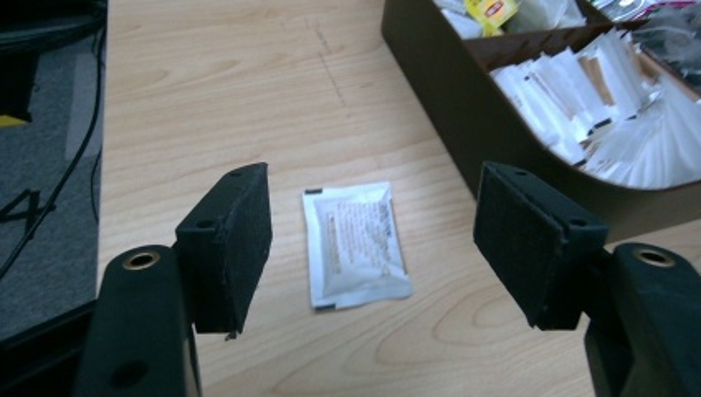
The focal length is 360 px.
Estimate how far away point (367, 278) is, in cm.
17.6
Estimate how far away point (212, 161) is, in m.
0.215
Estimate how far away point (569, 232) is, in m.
0.072
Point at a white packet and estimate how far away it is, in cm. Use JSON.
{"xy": [356, 243], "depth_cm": 18.8}
